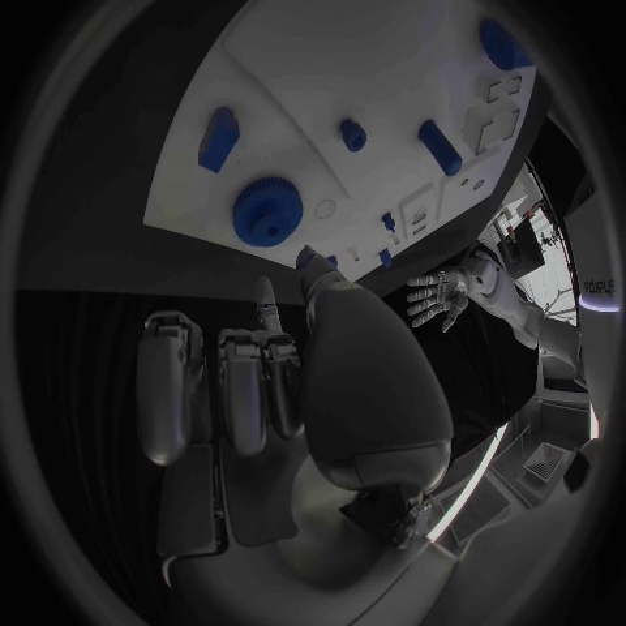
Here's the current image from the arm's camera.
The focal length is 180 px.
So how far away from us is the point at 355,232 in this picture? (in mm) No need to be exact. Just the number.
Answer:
223
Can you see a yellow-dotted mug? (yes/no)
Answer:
No
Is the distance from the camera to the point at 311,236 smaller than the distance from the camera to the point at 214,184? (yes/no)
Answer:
No
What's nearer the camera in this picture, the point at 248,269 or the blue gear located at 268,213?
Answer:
blue gear located at 268,213
